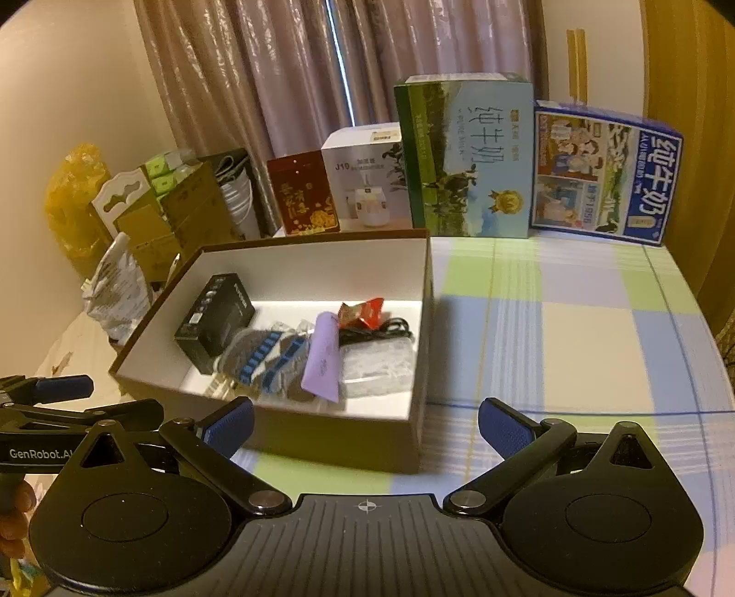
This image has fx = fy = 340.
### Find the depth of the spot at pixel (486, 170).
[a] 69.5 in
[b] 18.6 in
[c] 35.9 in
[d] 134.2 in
[b] 18.6 in

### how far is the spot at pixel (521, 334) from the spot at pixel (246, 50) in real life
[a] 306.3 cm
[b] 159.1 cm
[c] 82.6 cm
[b] 159.1 cm

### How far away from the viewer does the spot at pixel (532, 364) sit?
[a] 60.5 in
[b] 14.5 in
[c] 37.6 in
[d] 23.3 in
[b] 14.5 in

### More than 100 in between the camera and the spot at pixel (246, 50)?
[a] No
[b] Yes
[a] No

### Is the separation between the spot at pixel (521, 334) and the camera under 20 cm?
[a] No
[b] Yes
[a] No

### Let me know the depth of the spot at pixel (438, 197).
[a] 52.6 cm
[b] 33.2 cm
[a] 52.6 cm

